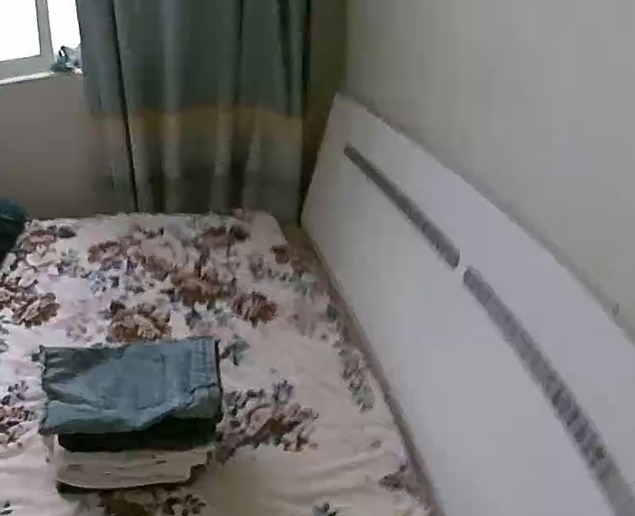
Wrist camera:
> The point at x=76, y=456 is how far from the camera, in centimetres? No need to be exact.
73
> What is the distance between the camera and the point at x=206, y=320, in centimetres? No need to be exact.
125
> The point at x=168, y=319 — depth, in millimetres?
1229
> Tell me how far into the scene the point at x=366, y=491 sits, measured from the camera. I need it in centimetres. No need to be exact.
88
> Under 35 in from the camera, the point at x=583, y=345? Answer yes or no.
Yes.
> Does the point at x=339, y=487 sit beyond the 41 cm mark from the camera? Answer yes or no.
Yes.
